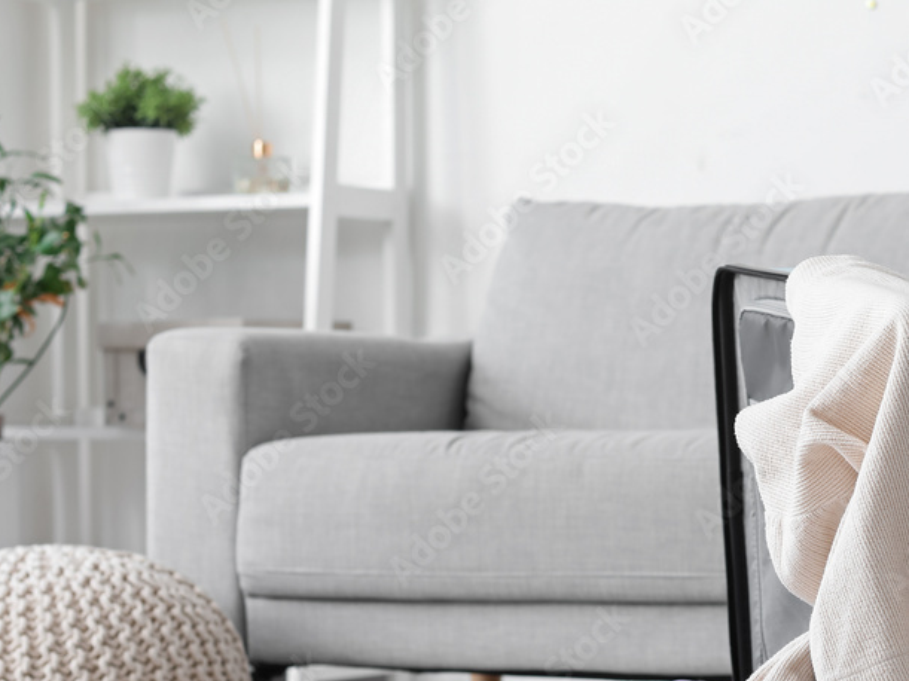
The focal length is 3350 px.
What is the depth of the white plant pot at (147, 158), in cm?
603.3
